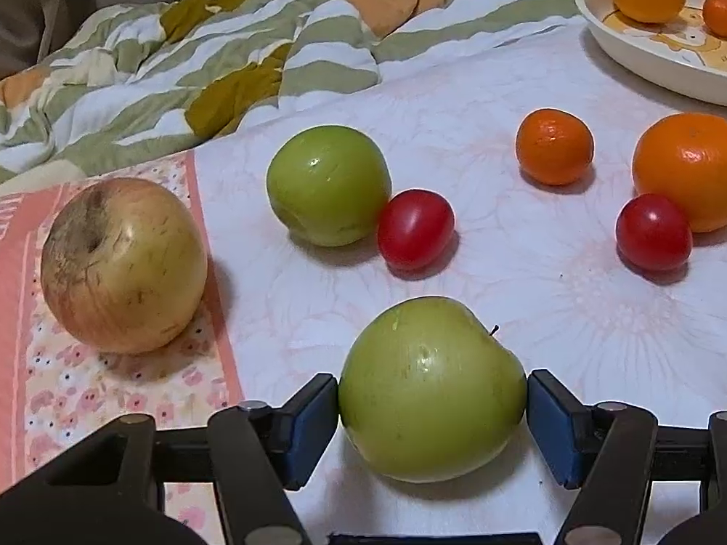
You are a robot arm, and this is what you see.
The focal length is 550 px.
Q: Not the length, the width: how wide is the green apple? (in millimeters) A rough figure will do. Don't use digits.
A: fifty millimetres
